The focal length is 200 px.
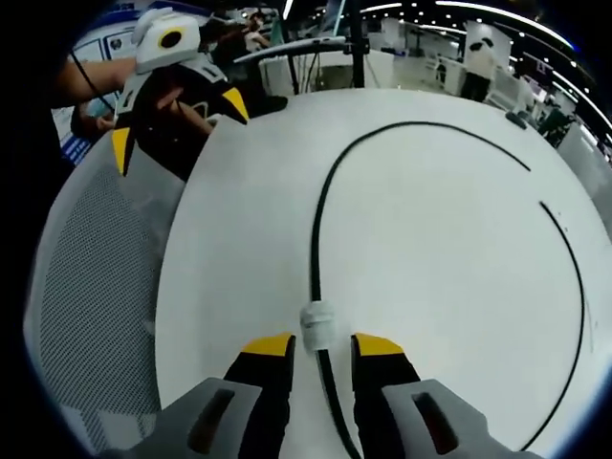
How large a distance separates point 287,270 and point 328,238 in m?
0.04

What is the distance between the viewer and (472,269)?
0.14 m

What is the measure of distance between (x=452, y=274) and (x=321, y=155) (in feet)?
0.68

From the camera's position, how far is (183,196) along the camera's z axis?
241mm

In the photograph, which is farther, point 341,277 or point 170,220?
point 170,220

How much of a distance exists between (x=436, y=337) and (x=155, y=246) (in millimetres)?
313

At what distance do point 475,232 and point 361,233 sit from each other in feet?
0.42

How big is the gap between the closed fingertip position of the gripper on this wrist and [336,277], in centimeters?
4.6

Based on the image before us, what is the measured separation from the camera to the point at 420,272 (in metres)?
0.15

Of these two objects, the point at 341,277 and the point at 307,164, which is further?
the point at 307,164

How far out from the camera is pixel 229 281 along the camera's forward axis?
16.4 centimetres

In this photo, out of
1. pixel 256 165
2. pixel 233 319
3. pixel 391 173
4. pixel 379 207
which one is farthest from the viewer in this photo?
pixel 256 165

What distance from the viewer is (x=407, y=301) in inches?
5.50

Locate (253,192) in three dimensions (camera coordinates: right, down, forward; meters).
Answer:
(-0.071, -0.052, 0.222)

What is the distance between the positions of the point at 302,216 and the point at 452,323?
167 millimetres

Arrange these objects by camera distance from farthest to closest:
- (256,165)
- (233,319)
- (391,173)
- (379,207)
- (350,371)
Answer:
(256,165) > (391,173) > (379,207) > (233,319) > (350,371)

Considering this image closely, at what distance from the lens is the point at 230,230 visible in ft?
0.64

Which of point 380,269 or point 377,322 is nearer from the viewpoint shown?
point 377,322

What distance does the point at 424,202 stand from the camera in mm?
190

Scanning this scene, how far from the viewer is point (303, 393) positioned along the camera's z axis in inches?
4.36

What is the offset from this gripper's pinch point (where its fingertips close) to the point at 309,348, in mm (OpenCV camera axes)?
(-8, 17, 3)

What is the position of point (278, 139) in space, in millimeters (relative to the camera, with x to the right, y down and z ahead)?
(-57, -154, 286)

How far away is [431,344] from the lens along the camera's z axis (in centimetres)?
11.8

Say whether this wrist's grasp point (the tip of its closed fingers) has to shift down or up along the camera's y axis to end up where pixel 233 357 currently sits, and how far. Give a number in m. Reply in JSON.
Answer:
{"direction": "down", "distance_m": 0.030}

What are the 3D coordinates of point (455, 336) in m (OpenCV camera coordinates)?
(0.110, 0.077, 0.117)

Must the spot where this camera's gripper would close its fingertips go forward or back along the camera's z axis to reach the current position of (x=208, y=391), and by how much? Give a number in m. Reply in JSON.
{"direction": "back", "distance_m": 0.077}

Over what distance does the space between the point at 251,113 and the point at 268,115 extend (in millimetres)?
38
